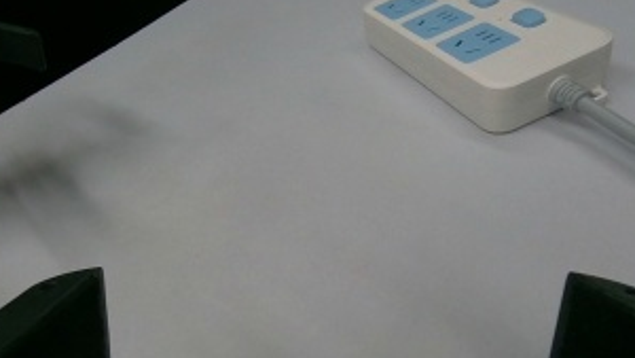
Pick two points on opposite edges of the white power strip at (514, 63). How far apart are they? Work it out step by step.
Real size ≈ 12.5 cm
Endpoints: (394, 63), (608, 63)
Size in the image = 608 − 394 = 214 px
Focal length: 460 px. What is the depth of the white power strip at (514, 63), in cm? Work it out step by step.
Depth = focal length × real size / size in the image = 460 × 12.5 / 214 = 26.9 cm
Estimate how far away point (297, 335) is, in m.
0.203
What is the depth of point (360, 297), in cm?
20.6
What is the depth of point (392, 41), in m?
0.310
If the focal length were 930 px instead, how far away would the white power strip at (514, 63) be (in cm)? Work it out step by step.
Depth = focal length × real size / size in the image = 930 × 12.5 / 214 = 54.3 cm
